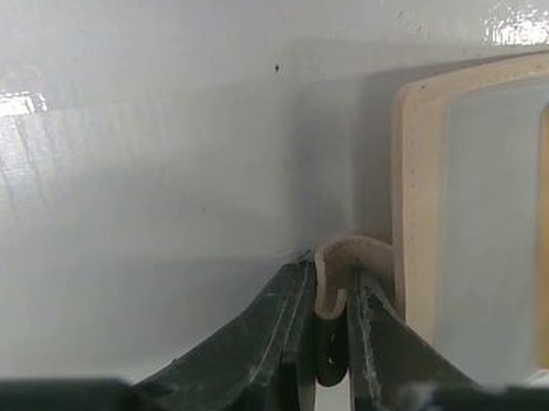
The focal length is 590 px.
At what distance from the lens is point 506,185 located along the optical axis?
5.53 inches

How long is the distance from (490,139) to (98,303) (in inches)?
4.08

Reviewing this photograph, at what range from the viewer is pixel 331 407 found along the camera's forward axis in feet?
0.61

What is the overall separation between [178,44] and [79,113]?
0.03m

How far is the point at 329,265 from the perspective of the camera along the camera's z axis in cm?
14.5

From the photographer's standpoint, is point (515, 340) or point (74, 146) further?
point (515, 340)

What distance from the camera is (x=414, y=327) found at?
144 millimetres

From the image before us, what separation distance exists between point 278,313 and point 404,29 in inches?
2.83

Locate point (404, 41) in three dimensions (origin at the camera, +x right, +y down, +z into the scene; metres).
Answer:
(0.030, -0.038, 0.134)

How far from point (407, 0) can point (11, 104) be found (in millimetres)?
87

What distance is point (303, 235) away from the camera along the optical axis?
154 mm

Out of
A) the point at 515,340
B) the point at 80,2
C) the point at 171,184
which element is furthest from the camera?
the point at 515,340

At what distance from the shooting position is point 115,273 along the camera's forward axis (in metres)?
0.15

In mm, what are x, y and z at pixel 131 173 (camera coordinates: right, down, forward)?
(-32, -7, 138)

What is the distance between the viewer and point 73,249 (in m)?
0.14

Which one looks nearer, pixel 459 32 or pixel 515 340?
pixel 459 32

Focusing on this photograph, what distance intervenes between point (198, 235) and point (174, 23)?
0.05 meters

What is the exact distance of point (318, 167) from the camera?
5.71 inches

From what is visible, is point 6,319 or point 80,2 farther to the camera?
point 6,319

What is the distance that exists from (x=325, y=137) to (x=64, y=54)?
5.8 cm

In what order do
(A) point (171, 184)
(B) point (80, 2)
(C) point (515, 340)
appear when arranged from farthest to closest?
(C) point (515, 340)
(A) point (171, 184)
(B) point (80, 2)

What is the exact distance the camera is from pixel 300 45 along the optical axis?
131 mm

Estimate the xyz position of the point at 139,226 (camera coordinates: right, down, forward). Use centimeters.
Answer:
(-3.1, 0.5, 14.5)
